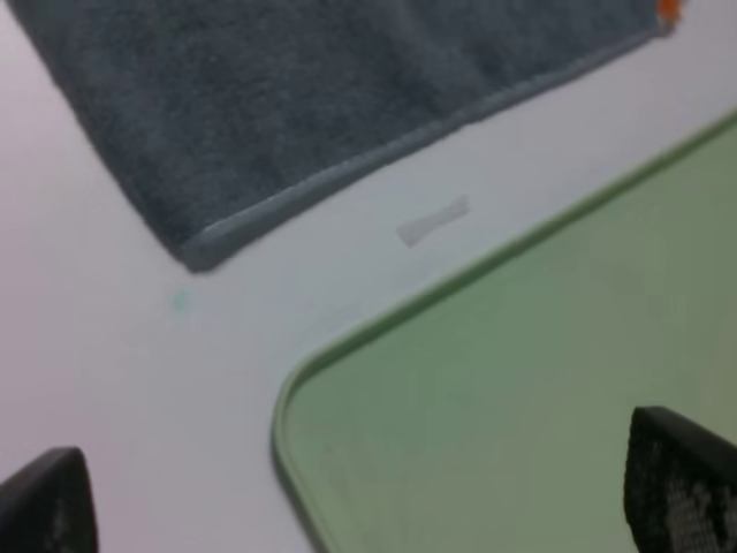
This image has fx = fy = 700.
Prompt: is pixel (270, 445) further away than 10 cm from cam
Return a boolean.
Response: true

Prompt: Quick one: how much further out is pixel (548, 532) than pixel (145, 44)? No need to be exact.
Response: approx. 5 cm

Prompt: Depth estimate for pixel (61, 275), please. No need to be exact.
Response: approx. 28 cm

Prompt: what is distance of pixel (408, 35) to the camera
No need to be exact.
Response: approx. 33 cm

